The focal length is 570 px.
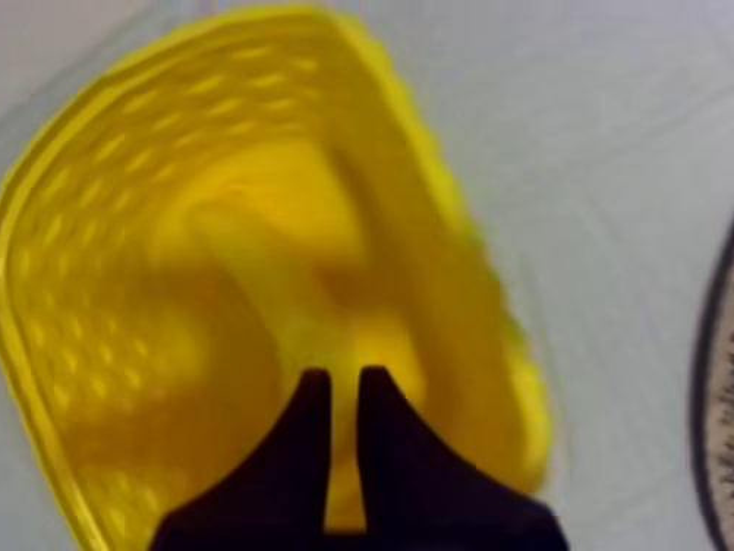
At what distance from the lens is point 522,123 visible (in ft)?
0.918

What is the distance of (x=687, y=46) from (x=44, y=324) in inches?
14.42

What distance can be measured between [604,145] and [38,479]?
39.2 centimetres

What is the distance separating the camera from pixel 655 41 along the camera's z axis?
0.268 meters

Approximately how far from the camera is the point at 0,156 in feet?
1.062

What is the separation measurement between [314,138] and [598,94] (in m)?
0.153

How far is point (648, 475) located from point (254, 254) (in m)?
0.238

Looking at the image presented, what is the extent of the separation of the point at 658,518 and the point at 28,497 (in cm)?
38.5

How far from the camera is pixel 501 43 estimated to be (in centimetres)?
28.3

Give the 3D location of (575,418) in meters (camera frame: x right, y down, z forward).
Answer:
(0.106, 0.072, 0.268)

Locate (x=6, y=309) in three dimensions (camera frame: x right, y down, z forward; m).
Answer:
(-0.157, 0.015, 0.211)

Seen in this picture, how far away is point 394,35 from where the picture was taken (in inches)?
11.62

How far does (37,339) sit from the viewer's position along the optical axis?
223 mm

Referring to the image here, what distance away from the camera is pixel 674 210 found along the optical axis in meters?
0.265

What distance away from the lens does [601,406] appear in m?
0.266

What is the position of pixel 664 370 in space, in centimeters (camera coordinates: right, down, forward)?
(15.5, 4.8, 26.2)

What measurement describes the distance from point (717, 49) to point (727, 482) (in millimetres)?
239

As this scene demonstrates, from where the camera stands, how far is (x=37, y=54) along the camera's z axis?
30.5cm
